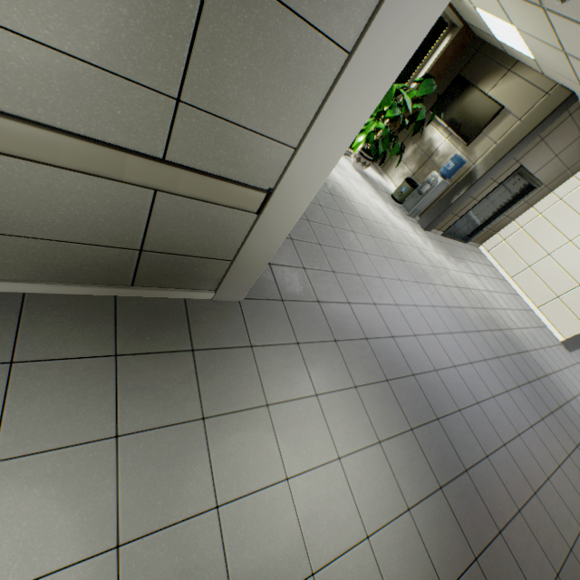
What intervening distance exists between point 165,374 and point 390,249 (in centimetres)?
446

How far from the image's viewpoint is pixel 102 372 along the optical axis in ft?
5.92

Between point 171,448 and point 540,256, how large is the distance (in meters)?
9.63

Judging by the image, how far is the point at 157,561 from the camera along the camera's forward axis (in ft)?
4.71

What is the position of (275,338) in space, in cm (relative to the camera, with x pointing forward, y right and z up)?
(267, -14, -45)

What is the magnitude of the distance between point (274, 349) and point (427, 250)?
199 inches

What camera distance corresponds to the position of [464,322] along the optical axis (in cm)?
504

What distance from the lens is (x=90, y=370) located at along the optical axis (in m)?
1.78

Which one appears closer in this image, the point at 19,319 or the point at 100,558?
the point at 100,558

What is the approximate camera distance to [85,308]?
198cm

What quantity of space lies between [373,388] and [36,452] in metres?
2.59

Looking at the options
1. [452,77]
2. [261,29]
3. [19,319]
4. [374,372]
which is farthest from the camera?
[452,77]

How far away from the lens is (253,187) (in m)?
1.72

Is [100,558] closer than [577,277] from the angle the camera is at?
Yes

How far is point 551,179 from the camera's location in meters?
7.09

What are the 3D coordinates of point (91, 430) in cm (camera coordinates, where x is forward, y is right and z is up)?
(161, -110, -78)

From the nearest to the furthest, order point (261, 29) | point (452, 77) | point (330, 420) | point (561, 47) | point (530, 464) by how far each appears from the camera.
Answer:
point (261, 29)
point (330, 420)
point (530, 464)
point (561, 47)
point (452, 77)

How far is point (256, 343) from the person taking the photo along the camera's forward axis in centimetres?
253

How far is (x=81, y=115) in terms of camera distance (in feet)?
3.97

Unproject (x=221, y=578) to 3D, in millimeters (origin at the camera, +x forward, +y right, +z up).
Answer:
(1517, -358, -1509)

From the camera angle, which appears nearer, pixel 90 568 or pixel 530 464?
pixel 90 568

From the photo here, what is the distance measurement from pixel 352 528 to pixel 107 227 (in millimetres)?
2527

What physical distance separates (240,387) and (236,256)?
3.26 feet
